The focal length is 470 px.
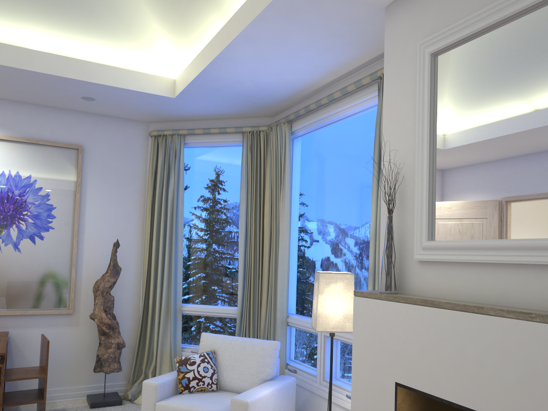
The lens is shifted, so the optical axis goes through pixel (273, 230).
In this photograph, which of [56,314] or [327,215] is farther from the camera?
[56,314]

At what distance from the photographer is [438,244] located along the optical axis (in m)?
1.87

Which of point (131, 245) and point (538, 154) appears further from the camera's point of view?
point (131, 245)

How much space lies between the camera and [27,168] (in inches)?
156

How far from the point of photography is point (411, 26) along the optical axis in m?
2.13

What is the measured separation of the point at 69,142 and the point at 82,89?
0.69 metres

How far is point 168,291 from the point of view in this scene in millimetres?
4245

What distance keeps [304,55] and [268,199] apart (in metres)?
1.41

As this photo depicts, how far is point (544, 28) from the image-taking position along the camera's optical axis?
156cm

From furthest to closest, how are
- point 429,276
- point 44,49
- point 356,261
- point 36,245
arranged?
point 36,245
point 44,49
point 356,261
point 429,276

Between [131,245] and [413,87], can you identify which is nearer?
[413,87]

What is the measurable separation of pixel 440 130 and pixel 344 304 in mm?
1048

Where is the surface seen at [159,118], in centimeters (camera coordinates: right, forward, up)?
(-103, 429, 102)

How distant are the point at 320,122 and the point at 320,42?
87 centimetres

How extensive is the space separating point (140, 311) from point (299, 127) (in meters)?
2.21

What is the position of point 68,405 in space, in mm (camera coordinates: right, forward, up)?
(-1690, 3892, -1437)

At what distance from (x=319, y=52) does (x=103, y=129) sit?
2.33 m

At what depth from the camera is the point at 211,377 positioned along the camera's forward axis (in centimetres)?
320

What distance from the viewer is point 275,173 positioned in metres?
3.92

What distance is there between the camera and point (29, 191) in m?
3.97

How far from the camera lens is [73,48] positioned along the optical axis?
3.46 meters

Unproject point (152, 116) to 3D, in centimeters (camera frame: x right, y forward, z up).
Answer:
(-109, 425, 103)

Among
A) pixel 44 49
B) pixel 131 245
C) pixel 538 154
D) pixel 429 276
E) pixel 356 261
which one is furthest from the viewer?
pixel 131 245
